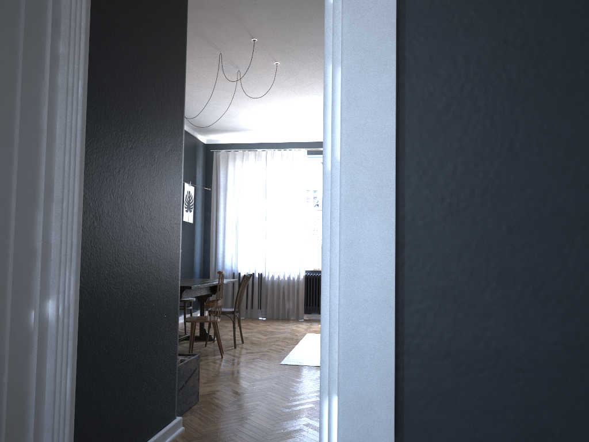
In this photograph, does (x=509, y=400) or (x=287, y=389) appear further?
(x=287, y=389)

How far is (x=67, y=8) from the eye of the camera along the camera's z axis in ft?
5.99

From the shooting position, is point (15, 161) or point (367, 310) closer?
point (367, 310)

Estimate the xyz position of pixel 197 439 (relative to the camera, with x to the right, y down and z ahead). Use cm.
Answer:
(-53, 115, 278)

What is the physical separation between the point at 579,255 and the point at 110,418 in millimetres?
2052

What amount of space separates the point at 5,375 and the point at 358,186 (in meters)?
1.44

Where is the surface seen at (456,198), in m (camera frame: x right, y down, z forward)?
(0.22, -0.04, 0.70)

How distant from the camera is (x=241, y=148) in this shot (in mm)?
8727

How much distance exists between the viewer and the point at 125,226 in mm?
2295

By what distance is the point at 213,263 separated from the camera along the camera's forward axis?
8507 mm

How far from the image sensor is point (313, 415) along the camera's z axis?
324 centimetres

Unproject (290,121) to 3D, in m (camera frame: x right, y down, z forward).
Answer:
(-0.05, -1.58, 7.48)

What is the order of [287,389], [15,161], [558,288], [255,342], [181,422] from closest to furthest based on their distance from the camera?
[558,288] < [15,161] < [181,422] < [287,389] < [255,342]

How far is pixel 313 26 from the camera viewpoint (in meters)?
4.42

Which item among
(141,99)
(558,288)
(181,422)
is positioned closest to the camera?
(558,288)

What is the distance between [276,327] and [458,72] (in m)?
6.79

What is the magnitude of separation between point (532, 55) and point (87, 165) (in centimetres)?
172

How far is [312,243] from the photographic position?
28.4 ft

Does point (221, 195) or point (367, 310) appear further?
point (221, 195)

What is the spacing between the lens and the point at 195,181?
8.38m

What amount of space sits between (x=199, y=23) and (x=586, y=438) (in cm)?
443

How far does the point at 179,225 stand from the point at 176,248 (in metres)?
0.14

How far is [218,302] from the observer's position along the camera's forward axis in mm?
5041
